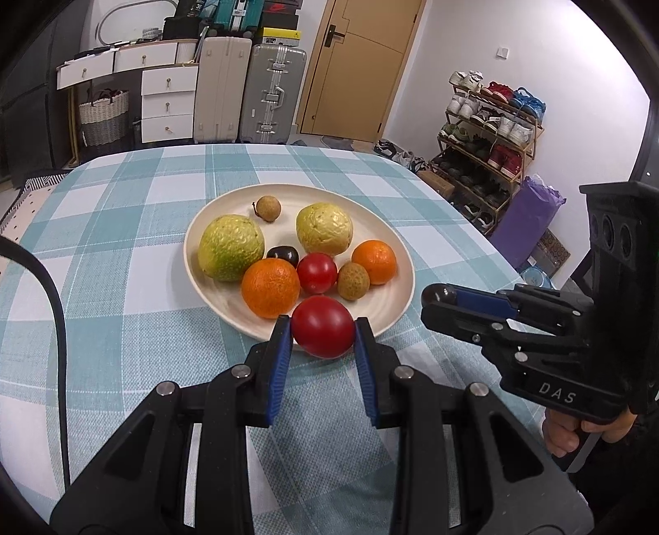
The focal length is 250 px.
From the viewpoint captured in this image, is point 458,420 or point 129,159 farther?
point 129,159

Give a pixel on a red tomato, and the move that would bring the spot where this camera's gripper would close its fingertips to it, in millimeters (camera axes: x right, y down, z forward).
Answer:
(323, 327), offset (1, -4, -22)

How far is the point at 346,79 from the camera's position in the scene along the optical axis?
179.2cm

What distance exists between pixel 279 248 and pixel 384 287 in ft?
0.320

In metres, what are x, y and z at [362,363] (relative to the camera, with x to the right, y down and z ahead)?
(0.016, 0.042, 0.094)

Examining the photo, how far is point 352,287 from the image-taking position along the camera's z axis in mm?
188

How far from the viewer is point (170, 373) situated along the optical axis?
0.125 meters

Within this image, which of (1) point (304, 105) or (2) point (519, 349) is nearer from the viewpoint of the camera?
(2) point (519, 349)

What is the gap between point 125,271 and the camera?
6.55 inches

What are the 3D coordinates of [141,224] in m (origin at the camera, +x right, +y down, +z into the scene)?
(-0.186, -0.033, 0.210)

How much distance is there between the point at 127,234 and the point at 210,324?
5.48 inches

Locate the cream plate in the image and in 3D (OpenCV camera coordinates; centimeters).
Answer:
(231, 307), at (-6.4, 3.5, 16.9)

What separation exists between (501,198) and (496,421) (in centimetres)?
167.5

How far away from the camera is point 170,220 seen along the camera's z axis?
0.740 ft

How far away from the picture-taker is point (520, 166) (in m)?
1.096

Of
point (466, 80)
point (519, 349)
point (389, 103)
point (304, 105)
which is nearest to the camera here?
point (519, 349)

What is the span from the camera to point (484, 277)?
11.31 inches

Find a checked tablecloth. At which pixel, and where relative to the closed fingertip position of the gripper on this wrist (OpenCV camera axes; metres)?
(124, 329), offset (-0.140, 0.016, 0.002)

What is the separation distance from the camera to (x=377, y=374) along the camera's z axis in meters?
0.080

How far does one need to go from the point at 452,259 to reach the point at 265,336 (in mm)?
260
